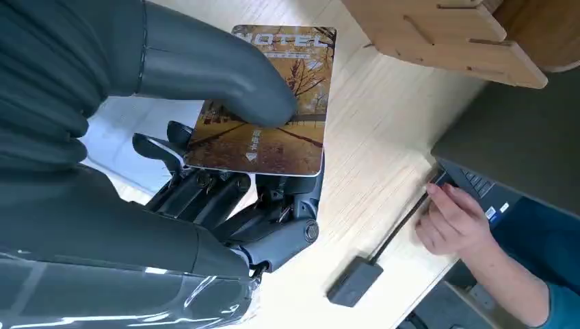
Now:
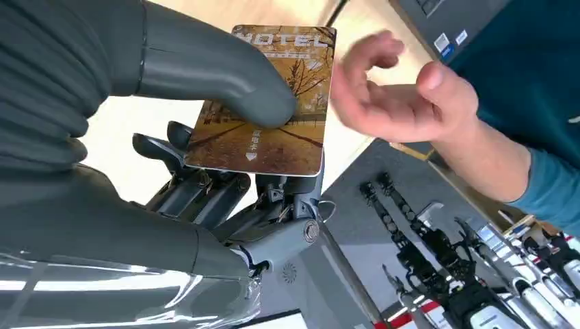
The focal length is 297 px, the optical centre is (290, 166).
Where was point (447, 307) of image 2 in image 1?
out of view
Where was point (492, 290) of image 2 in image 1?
out of view
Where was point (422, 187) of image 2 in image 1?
[442, 311]
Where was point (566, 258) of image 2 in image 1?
out of view
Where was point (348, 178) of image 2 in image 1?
hidden
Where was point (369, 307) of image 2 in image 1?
out of view
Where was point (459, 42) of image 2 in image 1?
[502, 211]
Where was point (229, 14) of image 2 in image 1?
[347, 207]
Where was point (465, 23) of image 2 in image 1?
[509, 196]
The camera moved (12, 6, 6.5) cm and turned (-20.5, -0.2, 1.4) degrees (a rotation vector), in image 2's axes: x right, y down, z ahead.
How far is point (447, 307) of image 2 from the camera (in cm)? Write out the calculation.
In image 1: out of view, so can't triangulate
Depth ≈ 172.7 cm
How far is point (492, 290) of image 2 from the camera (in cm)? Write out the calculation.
In image 1: out of view, so can't triangulate
Depth ≈ 170.1 cm
